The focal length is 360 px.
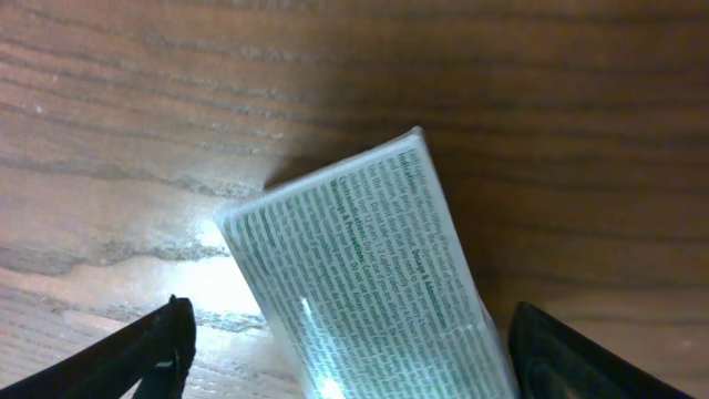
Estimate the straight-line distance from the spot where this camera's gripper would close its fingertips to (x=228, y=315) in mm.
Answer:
47

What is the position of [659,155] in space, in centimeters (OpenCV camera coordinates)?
(7.8, -1.1, 9.0)

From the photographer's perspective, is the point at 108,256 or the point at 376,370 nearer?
the point at 376,370

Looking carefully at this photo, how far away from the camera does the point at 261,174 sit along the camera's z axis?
0.105 meters

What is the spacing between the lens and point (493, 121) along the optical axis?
0.306 ft

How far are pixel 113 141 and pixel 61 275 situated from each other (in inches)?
2.15

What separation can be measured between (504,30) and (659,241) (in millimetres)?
69

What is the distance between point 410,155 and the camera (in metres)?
0.082

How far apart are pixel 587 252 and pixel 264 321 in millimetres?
99

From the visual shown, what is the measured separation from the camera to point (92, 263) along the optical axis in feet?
0.398

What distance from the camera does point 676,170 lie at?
9.0 cm

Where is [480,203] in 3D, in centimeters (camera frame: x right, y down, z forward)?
(3.5, 0.1, 9.9)

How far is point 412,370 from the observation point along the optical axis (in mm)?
93

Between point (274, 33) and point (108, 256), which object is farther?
point (108, 256)

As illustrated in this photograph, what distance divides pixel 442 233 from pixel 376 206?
0.056 feet

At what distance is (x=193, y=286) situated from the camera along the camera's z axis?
0.387 feet

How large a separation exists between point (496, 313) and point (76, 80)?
0.142m

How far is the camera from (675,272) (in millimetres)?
96

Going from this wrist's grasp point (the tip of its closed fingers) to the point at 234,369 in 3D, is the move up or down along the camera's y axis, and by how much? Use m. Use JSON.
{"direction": "down", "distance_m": 0.025}

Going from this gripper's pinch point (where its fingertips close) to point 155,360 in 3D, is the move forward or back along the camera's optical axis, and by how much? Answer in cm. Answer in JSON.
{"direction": "back", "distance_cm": 1.7}

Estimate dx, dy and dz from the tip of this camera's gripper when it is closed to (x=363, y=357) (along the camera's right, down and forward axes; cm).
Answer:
(0.4, 0.7, -0.1)

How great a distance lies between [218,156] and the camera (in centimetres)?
10.6

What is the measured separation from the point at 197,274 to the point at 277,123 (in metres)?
0.056

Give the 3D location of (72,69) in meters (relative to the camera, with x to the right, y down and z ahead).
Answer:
(-0.082, -0.038, 0.105)

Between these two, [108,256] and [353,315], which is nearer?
[353,315]
